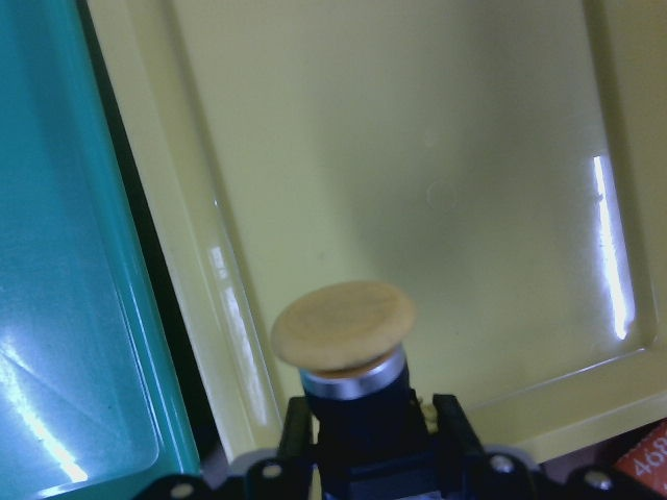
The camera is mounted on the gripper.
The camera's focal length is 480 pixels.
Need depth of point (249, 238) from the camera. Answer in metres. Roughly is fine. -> 0.23 m from the camera.
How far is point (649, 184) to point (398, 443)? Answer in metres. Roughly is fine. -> Close to 0.21 m.
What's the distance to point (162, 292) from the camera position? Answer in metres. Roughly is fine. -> It's roughly 0.22 m from the lens.
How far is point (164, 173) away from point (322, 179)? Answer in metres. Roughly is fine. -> Around 0.07 m.
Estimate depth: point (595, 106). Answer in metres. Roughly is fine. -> It's about 0.25 m away.
